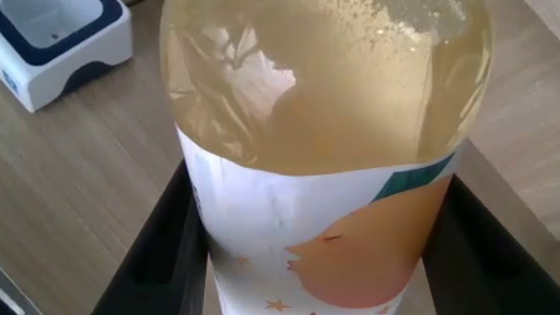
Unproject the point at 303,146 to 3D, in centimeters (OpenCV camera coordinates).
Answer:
(0.4, -0.2, 7.2)

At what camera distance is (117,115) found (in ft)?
1.261

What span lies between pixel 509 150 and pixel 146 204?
0.420 metres

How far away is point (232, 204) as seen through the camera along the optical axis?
0.081 m

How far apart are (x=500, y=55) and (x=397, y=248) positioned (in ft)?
1.394

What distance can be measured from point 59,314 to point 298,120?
12.82 inches

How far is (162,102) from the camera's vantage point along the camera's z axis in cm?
40.5

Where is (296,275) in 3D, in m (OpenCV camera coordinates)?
(0.004, 0.026, 0.089)

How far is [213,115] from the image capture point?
2.95 inches

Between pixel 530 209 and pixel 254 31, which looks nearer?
pixel 254 31

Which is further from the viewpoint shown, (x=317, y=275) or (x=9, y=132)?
(x=9, y=132)

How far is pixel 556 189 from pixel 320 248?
506 mm

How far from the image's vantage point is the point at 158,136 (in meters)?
0.391

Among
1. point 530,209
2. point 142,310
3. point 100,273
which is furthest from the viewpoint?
point 530,209

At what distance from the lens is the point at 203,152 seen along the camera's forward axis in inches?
3.06

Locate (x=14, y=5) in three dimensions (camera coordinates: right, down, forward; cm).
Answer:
(-21.1, -12.1, 32.5)

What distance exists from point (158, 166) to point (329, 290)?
1.038 ft

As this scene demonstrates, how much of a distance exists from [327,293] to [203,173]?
0.040m

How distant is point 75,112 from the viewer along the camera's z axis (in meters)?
0.371

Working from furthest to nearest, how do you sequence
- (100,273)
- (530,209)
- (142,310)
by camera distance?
(530,209), (100,273), (142,310)

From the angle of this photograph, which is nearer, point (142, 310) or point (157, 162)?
point (142, 310)

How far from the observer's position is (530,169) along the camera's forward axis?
48.8cm

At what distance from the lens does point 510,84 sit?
1.474 ft
